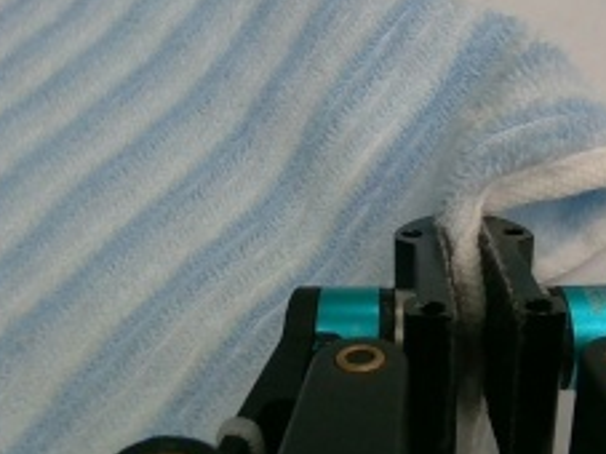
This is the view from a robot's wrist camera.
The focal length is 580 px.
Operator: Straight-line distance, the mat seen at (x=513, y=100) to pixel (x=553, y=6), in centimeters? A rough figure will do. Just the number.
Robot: 6
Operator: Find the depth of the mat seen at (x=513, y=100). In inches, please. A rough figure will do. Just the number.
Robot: 4
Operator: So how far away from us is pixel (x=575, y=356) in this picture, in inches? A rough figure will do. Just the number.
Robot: 3
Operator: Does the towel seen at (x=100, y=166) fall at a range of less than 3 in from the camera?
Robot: No
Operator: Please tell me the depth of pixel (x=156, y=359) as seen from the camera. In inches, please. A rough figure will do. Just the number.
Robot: 5
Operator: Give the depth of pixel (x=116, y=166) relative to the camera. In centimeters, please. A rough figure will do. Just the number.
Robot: 14
